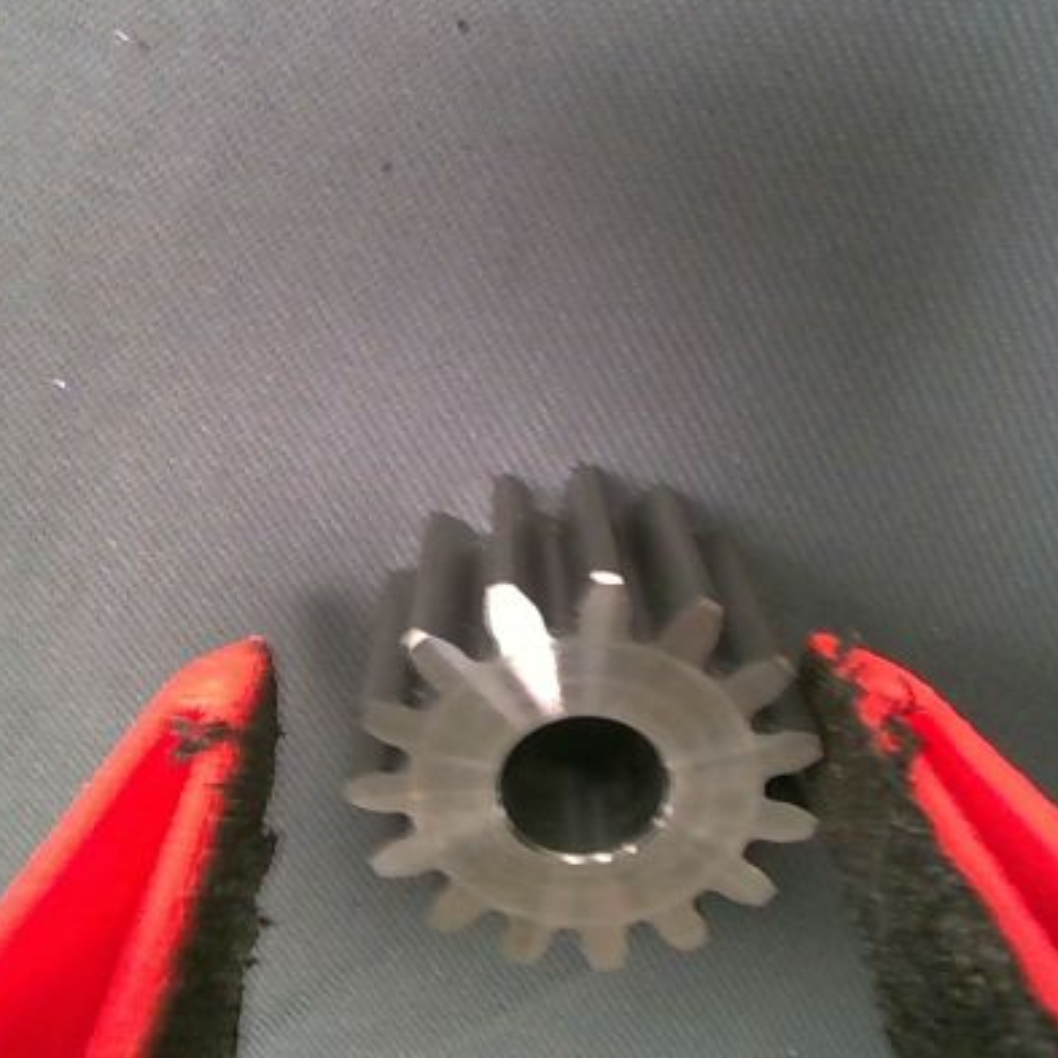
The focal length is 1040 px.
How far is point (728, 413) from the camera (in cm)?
10.5
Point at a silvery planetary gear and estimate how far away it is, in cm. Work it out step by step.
Location: (580, 674)
Edge pixels: (370, 681), (812, 761)
Apparent span = √((812 − 370)² + (761 − 681)²) = 449 px
True span ≈ 3.7 cm
Depth = focal length × true span ÷ apparent span = 1040 × 3.7 ÷ 449 = 8.6 cm
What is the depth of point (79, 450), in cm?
10.9
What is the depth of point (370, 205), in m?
0.100
